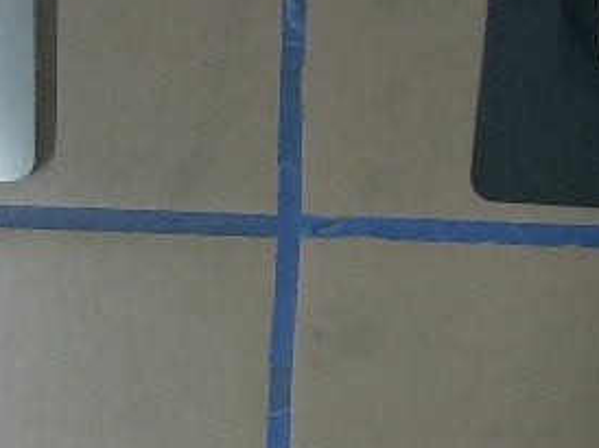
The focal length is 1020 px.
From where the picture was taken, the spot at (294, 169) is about 43.4 cm away.
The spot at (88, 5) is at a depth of 42.2 cm.
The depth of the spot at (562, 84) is 42.8 cm.
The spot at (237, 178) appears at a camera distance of 43.4 cm.
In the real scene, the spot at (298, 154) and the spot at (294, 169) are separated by 0.7 cm, point to point.
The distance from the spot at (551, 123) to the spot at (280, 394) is 16.6 cm.
